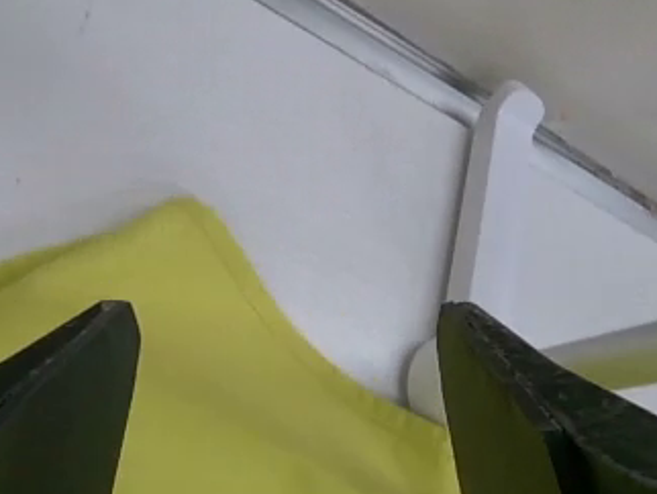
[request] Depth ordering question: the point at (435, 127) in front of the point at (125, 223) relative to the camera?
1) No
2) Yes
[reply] 1
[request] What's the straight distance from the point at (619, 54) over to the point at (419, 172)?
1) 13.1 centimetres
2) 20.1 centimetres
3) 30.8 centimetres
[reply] 1
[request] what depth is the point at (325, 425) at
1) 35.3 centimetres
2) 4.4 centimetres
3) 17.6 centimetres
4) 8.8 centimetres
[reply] 1
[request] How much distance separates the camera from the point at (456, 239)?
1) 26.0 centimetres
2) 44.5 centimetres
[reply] 2
